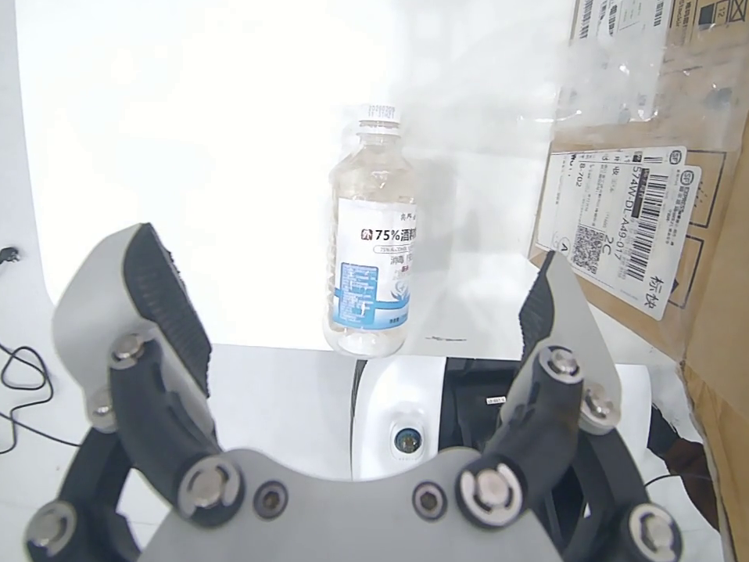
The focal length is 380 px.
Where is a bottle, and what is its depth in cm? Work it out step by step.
Position in the image: (372, 228)
Edge pixels: (367, 359), (377, 105)
Size in the image = √((377 - 367)² + (359 - 105)²) = 254 px
Real size ≈ 17.5 cm
Distance from the camera = focal length × real size / size in the image = 380 × 17.5 / 254 = 26.2 cm
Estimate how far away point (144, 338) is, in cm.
8.4
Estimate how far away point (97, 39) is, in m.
0.274
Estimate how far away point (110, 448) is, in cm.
7.8
